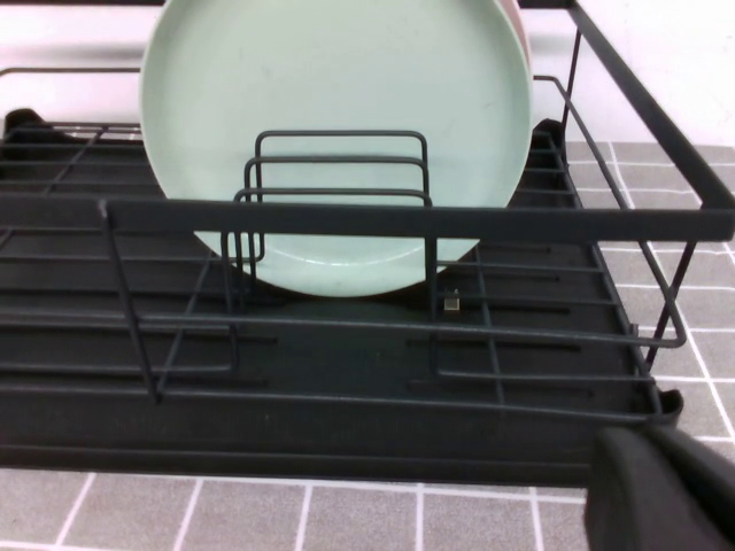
Say the depth of point column 70, row 26. Report lengths in centimeters. Digits only.
54.4

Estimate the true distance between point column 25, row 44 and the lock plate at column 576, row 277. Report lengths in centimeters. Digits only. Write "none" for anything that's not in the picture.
none

Report the depth value at the plate at column 334, row 103. Report lengths in centimeters. Digits only. Write "none" for anything that's not in the picture.
35.3

